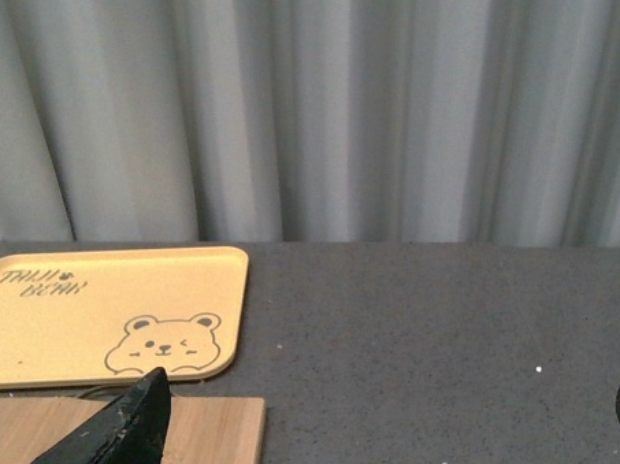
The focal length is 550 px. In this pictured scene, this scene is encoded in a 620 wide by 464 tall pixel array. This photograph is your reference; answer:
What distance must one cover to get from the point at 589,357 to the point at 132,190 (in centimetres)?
53.8

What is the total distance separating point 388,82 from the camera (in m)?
0.654

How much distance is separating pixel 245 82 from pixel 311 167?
135 mm

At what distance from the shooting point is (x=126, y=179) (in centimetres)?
67.0

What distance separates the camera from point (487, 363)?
486 millimetres

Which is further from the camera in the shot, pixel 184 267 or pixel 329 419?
pixel 184 267

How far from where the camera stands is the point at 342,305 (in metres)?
0.576

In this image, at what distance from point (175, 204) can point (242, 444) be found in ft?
1.248

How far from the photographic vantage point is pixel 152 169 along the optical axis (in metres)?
0.669

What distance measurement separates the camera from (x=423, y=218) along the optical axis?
0.709m

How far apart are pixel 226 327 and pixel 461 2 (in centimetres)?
41.7

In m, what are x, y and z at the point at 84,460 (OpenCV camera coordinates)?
(-0.031, 0.031, 0.073)

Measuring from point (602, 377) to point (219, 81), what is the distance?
498 mm

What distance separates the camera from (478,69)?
0.605 m

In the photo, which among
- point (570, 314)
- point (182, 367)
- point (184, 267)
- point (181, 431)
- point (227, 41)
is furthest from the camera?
point (184, 267)

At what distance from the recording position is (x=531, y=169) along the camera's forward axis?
2.188ft

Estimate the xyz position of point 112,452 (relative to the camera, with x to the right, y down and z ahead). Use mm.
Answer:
(-28, 32, 78)

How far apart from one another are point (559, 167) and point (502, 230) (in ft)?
0.372

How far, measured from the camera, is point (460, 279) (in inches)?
24.26

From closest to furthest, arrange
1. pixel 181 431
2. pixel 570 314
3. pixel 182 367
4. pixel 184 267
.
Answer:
pixel 181 431
pixel 182 367
pixel 570 314
pixel 184 267

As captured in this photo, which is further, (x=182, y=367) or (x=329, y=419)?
(x=182, y=367)

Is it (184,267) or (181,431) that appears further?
(184,267)

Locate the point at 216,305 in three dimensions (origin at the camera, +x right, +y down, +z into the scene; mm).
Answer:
(-98, 79, 579)
